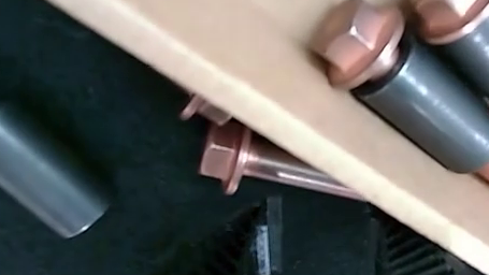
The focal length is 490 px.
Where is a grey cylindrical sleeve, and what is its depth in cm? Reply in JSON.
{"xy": [421, 99], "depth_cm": 11.2}
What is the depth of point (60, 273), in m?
0.151
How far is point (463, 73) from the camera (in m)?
0.117
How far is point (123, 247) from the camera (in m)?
0.146
